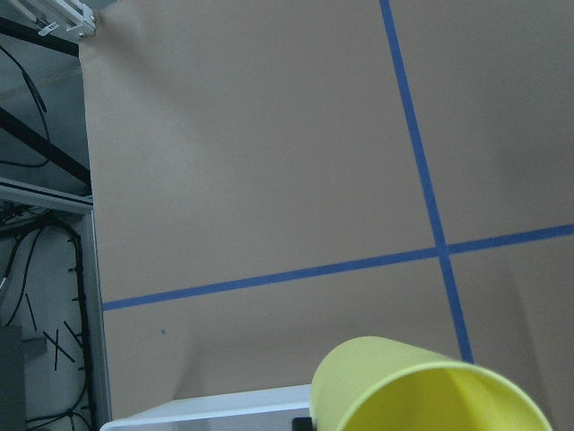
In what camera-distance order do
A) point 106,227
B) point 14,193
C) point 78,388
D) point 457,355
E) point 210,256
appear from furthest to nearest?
point 78,388, point 14,193, point 106,227, point 210,256, point 457,355

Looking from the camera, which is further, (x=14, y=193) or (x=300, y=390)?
(x=14, y=193)

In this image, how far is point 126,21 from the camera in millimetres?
552

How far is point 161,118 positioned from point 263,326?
28.1 cm

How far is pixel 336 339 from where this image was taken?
0.430 metres

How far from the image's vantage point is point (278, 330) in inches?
17.55

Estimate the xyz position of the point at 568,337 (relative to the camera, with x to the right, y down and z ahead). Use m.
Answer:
(0.253, 0.107, 0.374)

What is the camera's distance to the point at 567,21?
408mm

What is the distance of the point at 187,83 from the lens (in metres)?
0.515

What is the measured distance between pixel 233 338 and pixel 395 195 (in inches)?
9.16

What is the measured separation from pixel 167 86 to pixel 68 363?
118.1cm

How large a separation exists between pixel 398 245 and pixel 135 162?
0.331 metres

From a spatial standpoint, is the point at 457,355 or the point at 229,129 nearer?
the point at 457,355

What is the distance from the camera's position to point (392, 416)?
21.3 centimetres

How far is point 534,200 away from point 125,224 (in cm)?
45.1

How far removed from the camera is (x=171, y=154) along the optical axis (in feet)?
1.667

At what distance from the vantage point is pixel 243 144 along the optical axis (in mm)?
485

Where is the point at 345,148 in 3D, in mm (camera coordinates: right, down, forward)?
(63, -75, 452)

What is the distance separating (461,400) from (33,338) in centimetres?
154.7

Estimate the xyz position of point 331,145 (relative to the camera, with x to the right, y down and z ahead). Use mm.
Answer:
(48, -80, 456)

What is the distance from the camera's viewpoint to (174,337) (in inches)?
18.77

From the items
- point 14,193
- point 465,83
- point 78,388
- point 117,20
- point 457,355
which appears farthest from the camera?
point 78,388

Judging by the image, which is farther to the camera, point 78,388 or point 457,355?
point 78,388
